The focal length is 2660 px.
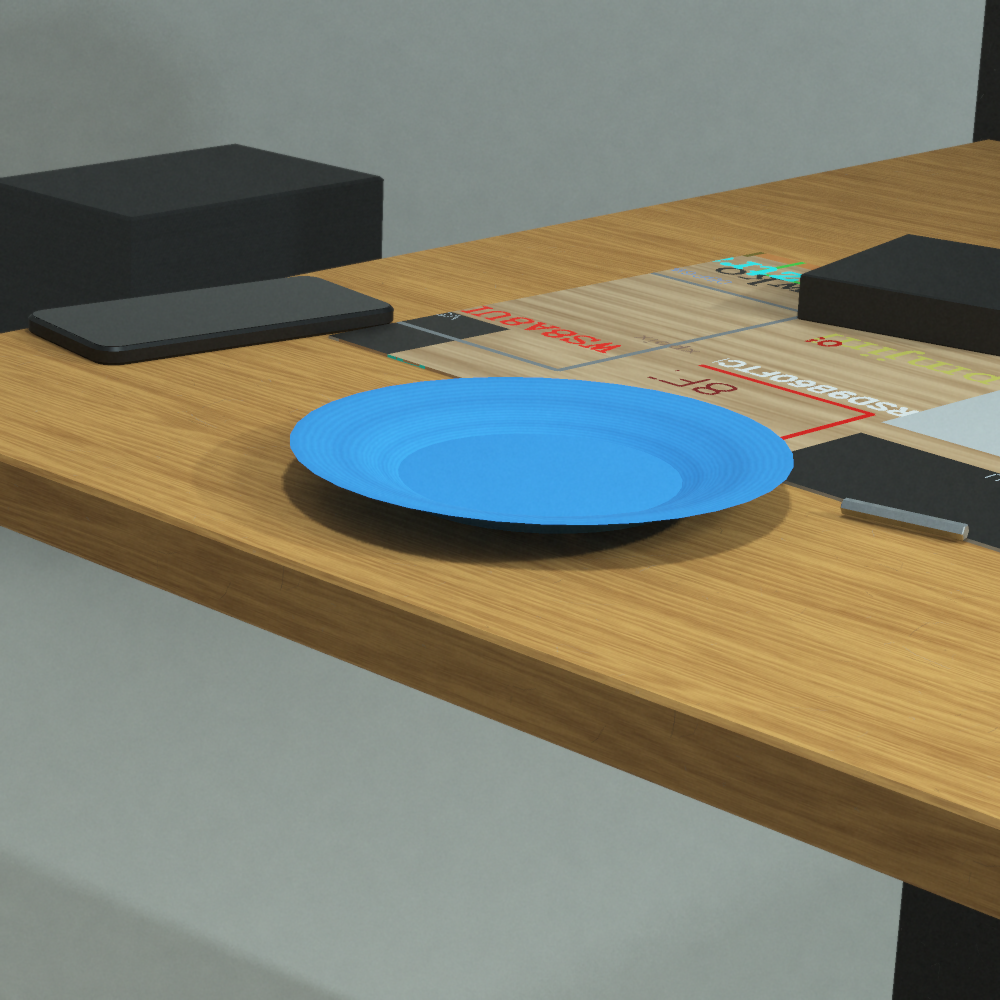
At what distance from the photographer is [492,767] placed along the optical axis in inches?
109.03

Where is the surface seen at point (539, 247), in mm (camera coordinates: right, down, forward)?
(20, -129, 1361)

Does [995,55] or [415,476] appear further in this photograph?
[995,55]

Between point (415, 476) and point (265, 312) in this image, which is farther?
point (265, 312)

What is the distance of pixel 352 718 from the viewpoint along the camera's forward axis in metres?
2.88

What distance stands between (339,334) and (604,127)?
10.422 feet

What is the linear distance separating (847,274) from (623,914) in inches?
52.32

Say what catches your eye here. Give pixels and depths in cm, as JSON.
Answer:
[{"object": "plate", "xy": [541, 452], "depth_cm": 100.2}]

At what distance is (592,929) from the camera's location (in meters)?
2.43

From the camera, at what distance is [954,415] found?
1.09m

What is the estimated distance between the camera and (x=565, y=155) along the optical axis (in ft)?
14.19

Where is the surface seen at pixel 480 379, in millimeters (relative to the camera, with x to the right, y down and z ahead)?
(-8, -48, 1053)

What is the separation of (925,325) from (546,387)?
228 mm

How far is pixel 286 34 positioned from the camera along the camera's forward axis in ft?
14.35

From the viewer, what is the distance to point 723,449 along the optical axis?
0.99m

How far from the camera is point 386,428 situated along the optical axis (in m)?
1.00

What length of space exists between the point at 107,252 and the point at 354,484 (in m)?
2.41

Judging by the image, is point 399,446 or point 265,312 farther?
point 265,312
